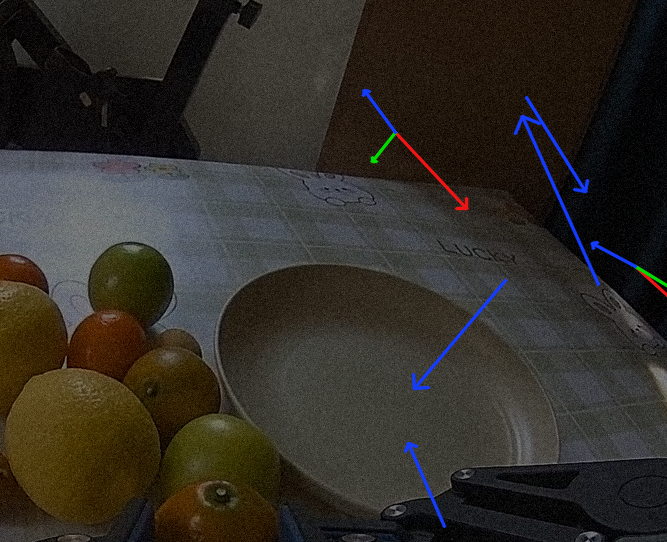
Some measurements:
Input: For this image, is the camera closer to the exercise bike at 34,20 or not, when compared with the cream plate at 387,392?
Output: no
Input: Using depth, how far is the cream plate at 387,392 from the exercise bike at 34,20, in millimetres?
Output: Just about 1031 millimeters.
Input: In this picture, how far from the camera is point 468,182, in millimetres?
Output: It's 780 millimeters away.
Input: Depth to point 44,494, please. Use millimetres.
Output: 177 millimeters.
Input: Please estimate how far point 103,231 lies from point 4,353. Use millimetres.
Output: ~191 millimeters
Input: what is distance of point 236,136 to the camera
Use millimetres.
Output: About 1433 millimeters.
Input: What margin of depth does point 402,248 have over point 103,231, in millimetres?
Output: by 113 millimeters
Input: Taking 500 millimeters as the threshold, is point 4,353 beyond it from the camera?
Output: no
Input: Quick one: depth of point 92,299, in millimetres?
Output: The camera is 289 millimeters from point 92,299.
